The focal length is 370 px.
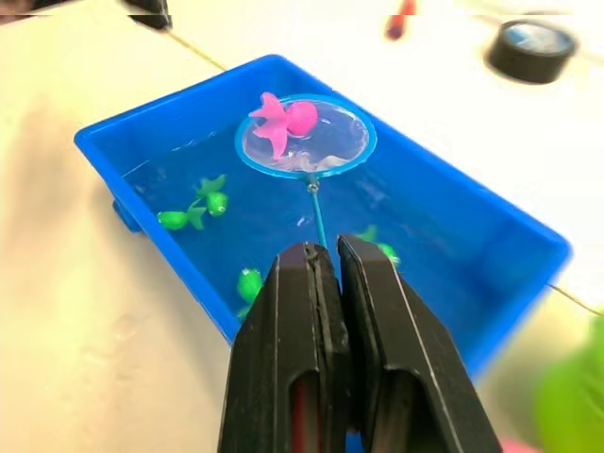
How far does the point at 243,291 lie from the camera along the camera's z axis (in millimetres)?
255

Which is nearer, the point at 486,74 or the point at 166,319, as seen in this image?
the point at 166,319

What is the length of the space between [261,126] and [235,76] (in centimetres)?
13.5

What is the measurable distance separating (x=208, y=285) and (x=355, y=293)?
158 millimetres

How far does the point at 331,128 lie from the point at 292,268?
0.146 meters

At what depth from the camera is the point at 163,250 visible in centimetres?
23.0

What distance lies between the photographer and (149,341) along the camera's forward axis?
0.247 meters

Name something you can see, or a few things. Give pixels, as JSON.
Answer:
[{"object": "net", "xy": [304, 138]}]

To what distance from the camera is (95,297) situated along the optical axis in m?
0.265

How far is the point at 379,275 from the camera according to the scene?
70 mm

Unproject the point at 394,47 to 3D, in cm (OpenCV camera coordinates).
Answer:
(13.0, -25.0, 51.8)

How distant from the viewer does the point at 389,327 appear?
6.0 centimetres

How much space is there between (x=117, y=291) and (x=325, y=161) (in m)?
0.182

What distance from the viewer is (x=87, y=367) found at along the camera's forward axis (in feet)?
0.778

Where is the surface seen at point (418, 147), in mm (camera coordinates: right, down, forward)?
(83, -55, 262)

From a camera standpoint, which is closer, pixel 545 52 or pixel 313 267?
pixel 313 267

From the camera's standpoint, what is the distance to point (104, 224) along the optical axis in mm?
294

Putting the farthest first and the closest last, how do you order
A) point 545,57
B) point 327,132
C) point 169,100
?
point 545,57 → point 169,100 → point 327,132
